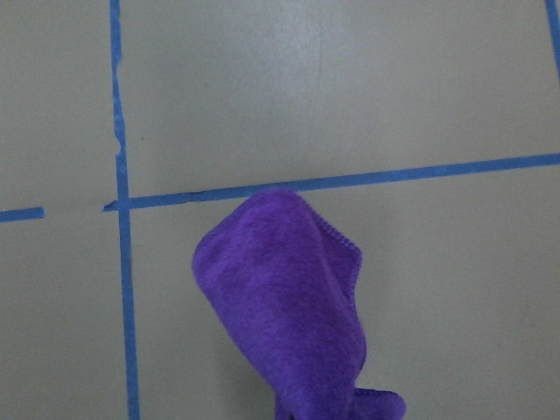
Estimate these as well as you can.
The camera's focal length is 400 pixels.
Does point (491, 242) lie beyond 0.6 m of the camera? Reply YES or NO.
NO
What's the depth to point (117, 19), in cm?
40.9
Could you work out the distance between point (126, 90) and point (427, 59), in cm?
29.9
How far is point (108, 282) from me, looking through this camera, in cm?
37.8
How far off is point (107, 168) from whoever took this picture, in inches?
15.4
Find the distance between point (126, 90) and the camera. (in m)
0.400
